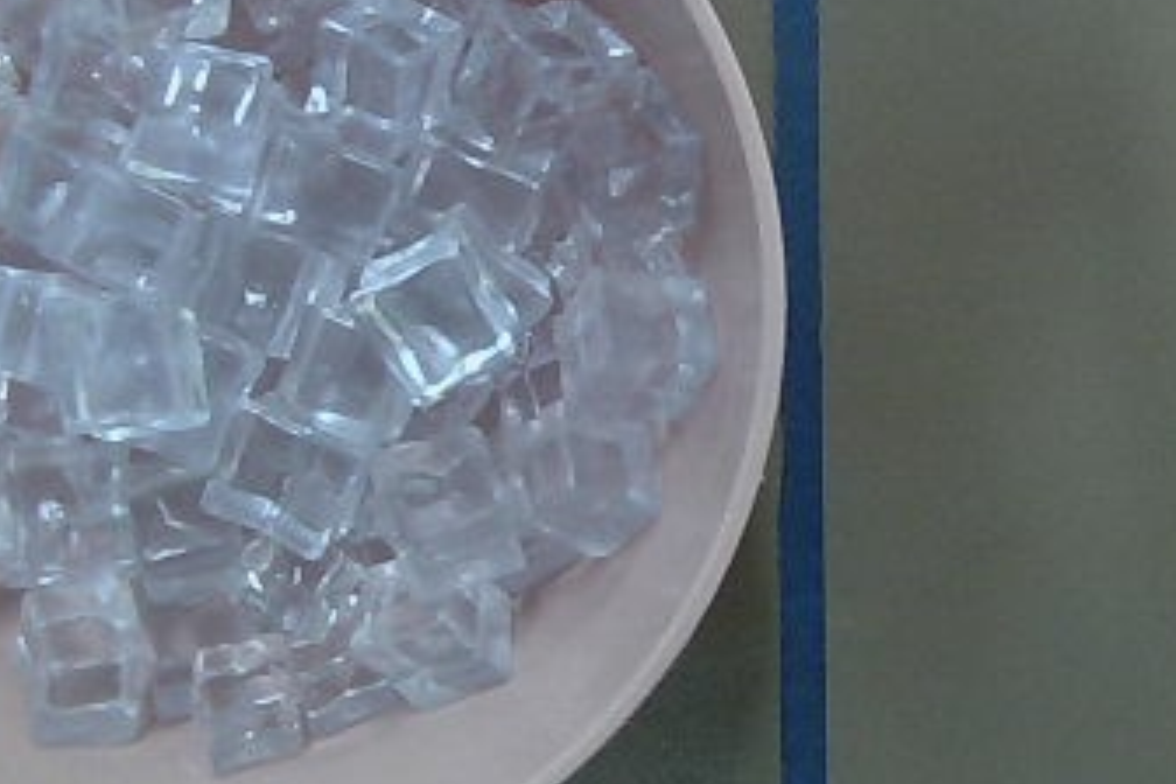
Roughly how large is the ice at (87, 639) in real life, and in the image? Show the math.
Actual span ≈ 3.2 cm
Edge pixels: (87, 575), (87, 743)
Span in pixels = 743 - 575 = 168 px
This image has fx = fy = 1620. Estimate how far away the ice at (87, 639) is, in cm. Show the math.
Depth = focal length * actual span / span in pixels = 1620 * 3.2 / 168 = 30.9 cm
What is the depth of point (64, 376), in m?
0.300
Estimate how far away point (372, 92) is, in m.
0.305
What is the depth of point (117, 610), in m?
0.313
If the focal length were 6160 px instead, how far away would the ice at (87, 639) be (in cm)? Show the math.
Depth = focal length * actual span / span in pixels = 6160 * 3.2 / 168 = 117.3 cm
